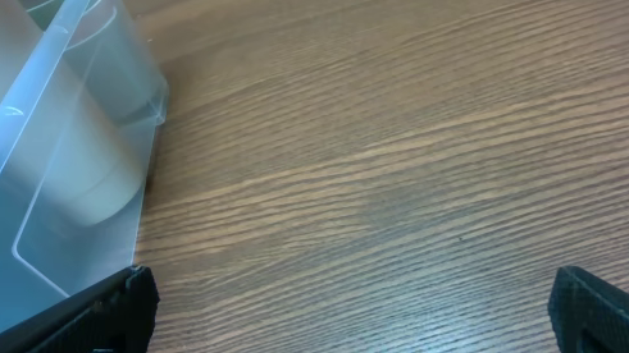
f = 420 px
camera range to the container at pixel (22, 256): 191 mm
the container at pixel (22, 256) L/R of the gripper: left
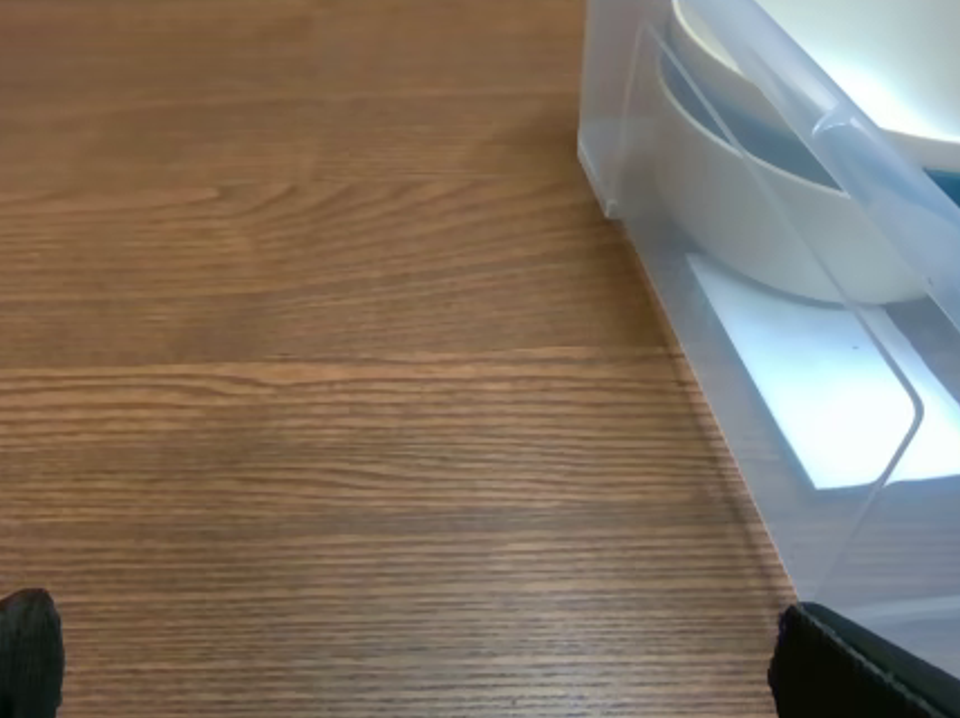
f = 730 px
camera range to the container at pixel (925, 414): 266 mm
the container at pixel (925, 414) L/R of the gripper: right
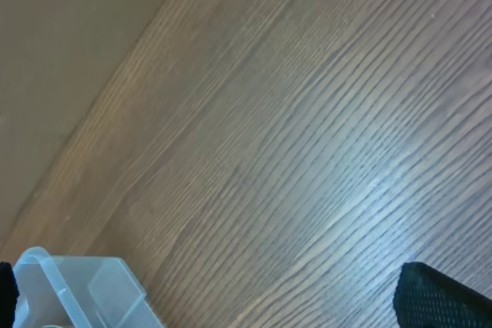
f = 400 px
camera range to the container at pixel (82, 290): 437 mm
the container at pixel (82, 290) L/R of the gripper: left
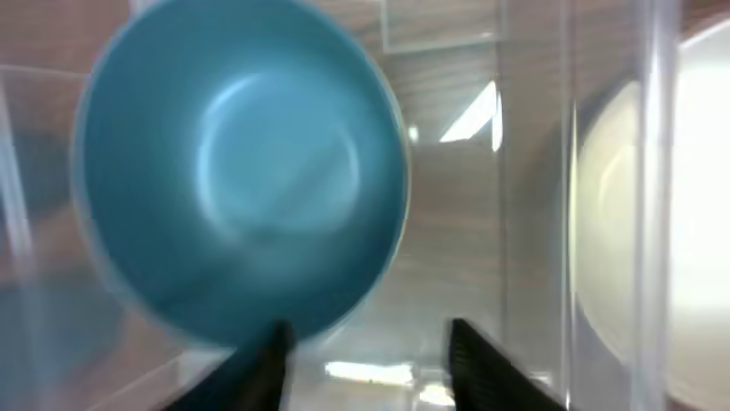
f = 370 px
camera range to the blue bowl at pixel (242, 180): 229 mm
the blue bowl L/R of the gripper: left
